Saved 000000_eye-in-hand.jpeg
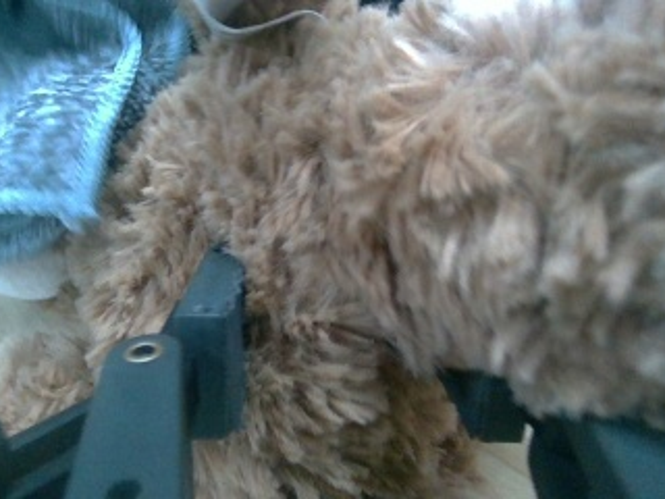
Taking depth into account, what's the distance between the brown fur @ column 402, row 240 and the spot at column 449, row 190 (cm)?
1.1 centimetres.
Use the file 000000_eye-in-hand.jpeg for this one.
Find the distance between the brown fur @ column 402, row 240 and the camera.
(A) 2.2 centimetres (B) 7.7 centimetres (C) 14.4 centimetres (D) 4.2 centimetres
B
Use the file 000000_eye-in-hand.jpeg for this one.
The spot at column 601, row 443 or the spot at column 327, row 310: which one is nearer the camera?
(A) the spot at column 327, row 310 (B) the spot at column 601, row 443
B
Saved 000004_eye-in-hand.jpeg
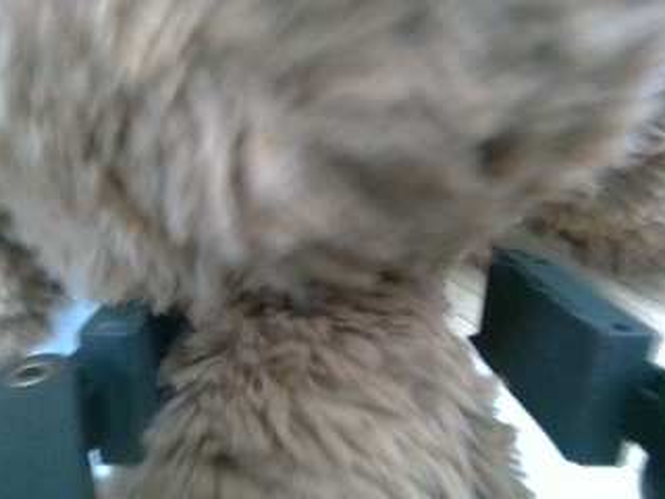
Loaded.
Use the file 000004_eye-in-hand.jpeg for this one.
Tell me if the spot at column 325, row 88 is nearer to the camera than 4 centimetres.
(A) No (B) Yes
A
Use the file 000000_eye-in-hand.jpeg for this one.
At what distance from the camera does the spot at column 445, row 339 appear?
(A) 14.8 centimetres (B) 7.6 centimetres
B
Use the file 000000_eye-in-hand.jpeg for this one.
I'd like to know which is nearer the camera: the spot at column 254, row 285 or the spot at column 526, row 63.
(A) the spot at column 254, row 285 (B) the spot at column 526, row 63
B
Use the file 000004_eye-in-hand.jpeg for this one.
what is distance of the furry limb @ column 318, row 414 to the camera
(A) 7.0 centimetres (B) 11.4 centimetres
A
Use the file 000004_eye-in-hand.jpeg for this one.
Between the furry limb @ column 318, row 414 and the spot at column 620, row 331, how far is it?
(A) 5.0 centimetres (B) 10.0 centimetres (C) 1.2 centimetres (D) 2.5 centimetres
A
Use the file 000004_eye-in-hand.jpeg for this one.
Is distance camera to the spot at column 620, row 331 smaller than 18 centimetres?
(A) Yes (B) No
A
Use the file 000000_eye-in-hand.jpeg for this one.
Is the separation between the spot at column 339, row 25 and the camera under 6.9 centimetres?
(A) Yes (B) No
B
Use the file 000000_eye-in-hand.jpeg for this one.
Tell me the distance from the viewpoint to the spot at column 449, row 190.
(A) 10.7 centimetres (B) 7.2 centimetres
B
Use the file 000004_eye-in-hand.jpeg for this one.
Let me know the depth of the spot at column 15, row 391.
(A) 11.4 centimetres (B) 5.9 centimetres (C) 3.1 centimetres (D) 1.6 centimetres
B
